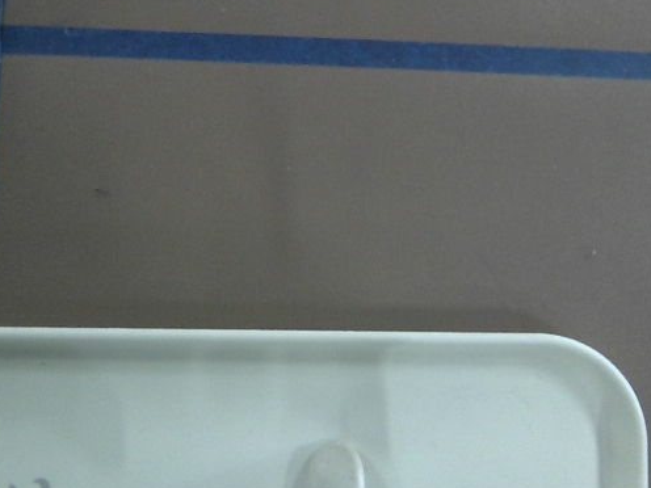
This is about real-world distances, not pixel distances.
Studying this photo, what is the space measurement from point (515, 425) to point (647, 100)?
12.2 centimetres

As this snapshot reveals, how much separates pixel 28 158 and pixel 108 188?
2.8 cm

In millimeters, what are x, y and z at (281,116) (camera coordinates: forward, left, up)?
(206, 15, 43)

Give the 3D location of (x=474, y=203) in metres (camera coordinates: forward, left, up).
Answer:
(0.210, -0.051, 0.014)

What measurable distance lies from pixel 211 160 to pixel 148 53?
0.139 ft

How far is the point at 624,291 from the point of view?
21.3 centimetres

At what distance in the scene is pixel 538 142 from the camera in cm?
21.2

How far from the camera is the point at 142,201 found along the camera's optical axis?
0.661ft

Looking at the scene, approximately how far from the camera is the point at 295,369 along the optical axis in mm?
198

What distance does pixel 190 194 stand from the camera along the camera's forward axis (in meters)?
0.203

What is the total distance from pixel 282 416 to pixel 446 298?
6.7 centimetres

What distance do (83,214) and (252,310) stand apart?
64mm

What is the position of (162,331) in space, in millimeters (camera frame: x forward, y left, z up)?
(196, 53, -28)

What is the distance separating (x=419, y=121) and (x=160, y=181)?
0.090 meters

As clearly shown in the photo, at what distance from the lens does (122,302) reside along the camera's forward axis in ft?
0.657

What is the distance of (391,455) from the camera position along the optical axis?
19.9 centimetres

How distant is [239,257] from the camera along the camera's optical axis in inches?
8.00

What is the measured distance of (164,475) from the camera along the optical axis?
193 mm
